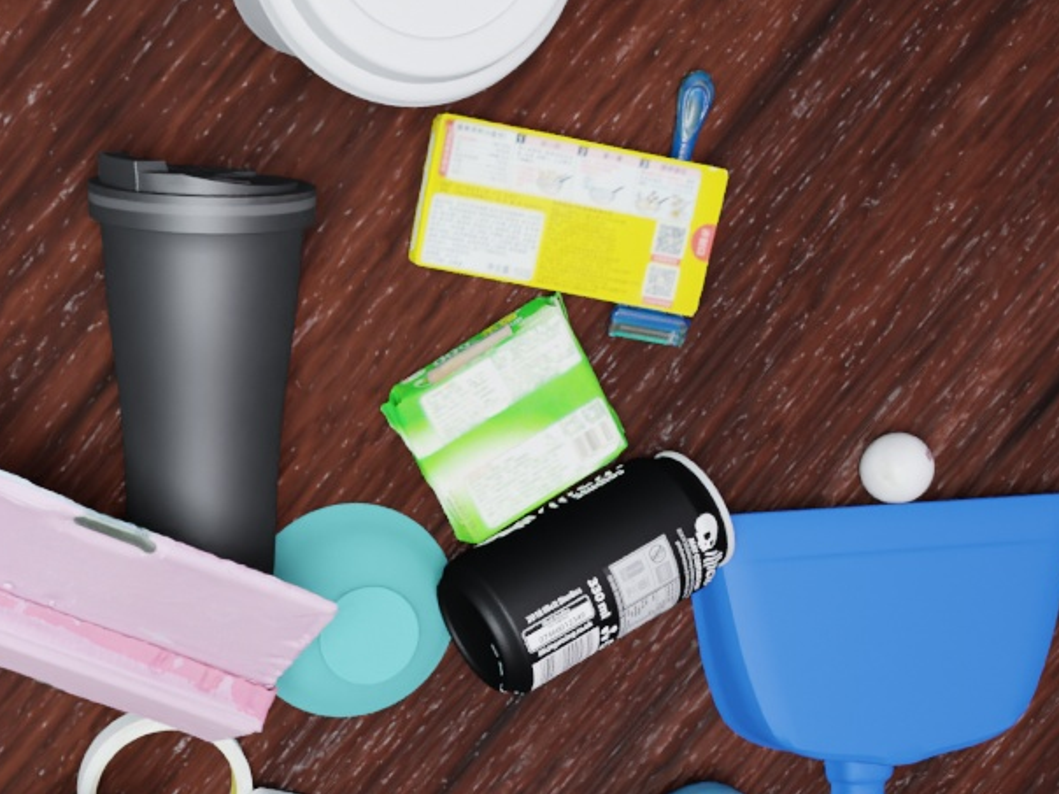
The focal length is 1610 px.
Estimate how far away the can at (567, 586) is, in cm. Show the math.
Edges: (456, 645), (717, 489)
Physical span across the line of sight ≈ 16.1 cm
Span in the image = √((717 − 456)² + (645 − 489)²) = 304 px
Depth = focal length × physical span ÷ span in the image = 1610 × 16.1 ÷ 304 = 85.3 cm
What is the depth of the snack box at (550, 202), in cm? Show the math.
Edges: (422, 186), (713, 246)
Physical span across the line of sight ≈ 15.2 cm
Span in the image = √((713 − 422)² + (246 − 186)²) = 297 px
Depth = focal length × physical span ÷ span in the image = 1610 × 15.2 ÷ 297 = 82.4 cm
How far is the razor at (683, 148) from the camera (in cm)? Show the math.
Edges: (711, 76), (632, 341)
Physical span across the line of sight ≈ 14.6 cm
Span in the image = √((711 − 632)² + (341 − 76)²) = 277 px
Depth = focal length × physical span ÷ span in the image = 1610 × 14.6 ÷ 277 = 84.9 cm
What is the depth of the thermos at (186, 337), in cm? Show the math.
Edges: (205, 168), (162, 534)
Physical span across the line of sight ≈ 17.9 cm
Span in the image = √((205 − 162)² + (534 − 168)²) = 369 px
Depth = focal length × physical span ÷ span in the image = 1610 × 17.9 ÷ 369 = 78.1 cm
